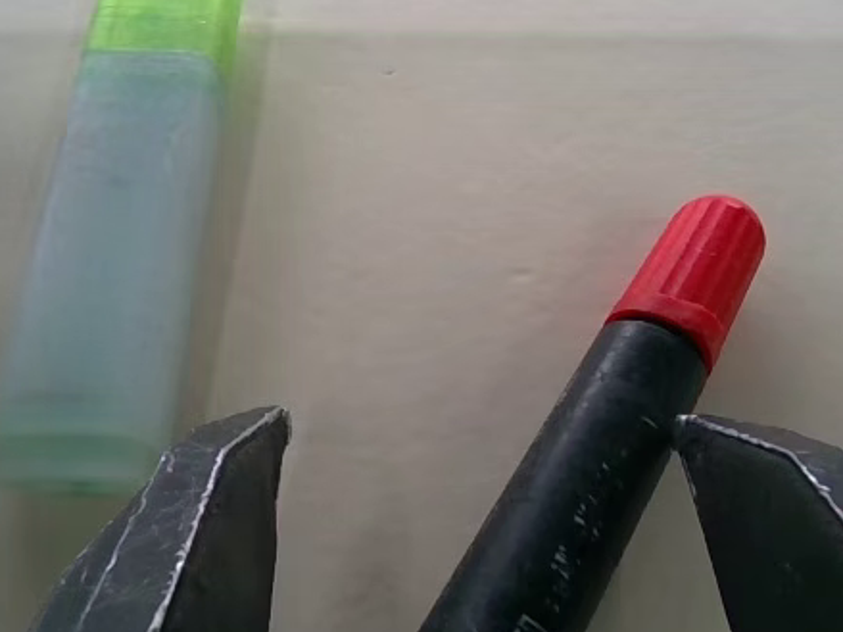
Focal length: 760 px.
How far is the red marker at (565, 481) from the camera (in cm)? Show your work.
Real span ≈ 1.8 cm
Edge pixels: (525, 457), (634, 522)
Span in pixels = √((634 - 525)² + (522 - 457)²) = 127 px
Distance = focal length · real span / span in pixels = 760 · 1.8 / 127 = 10.8 cm
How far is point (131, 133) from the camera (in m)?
0.127
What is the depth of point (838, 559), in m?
0.067
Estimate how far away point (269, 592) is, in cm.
8.9
